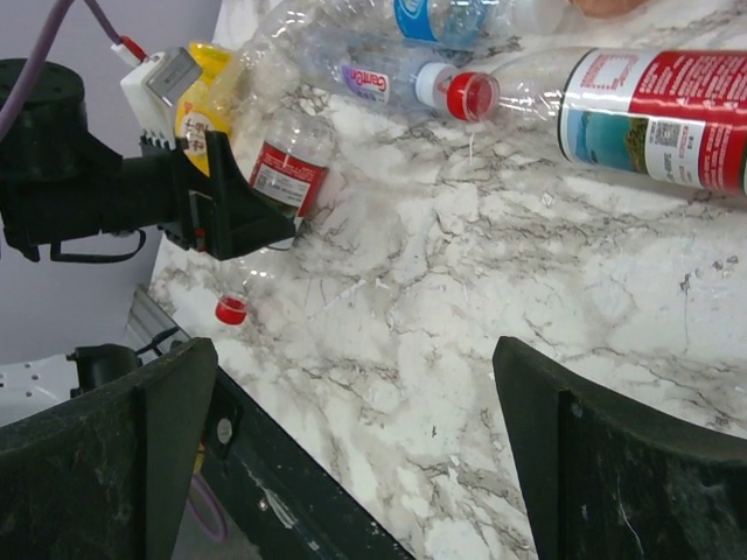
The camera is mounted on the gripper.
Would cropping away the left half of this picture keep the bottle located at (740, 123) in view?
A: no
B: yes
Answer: B
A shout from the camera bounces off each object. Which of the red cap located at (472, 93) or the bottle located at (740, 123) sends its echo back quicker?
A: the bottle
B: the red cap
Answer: A
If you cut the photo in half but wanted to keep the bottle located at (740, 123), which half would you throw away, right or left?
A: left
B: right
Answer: A
